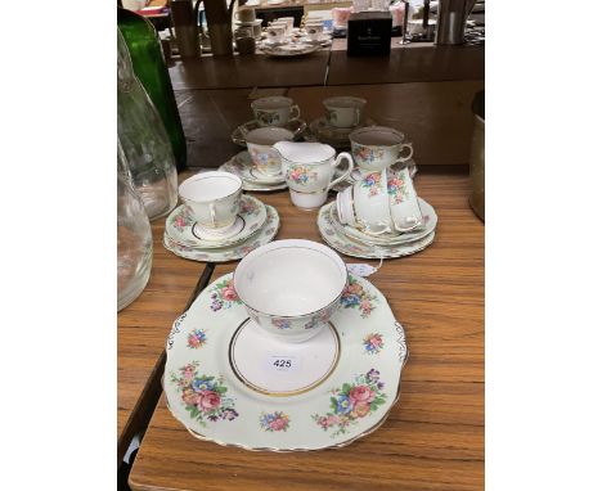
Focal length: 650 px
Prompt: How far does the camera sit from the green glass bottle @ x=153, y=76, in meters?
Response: Estimated at 0.914 m.

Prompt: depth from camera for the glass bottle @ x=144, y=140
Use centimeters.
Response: Roughly 85.8 cm from the viewpoint.

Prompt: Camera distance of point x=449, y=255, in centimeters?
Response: About 77.0 cm.

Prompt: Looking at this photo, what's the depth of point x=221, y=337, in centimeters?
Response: That's 65.6 cm.

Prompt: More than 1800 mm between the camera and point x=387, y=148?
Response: Nope

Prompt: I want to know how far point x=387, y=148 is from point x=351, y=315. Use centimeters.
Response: Approximately 29.6 cm.

